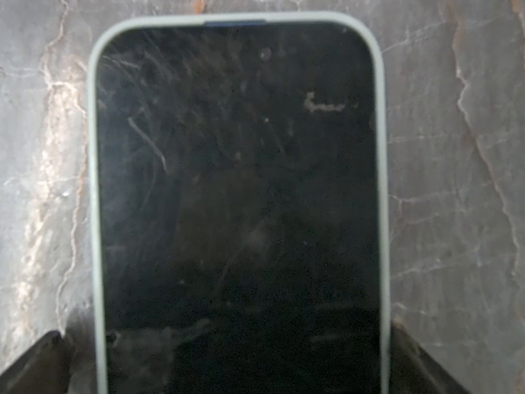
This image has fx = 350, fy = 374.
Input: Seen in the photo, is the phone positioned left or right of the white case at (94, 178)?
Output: Right.
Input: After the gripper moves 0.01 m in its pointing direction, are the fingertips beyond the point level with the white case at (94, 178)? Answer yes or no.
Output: No.
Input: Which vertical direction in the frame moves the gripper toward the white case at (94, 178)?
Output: Up.
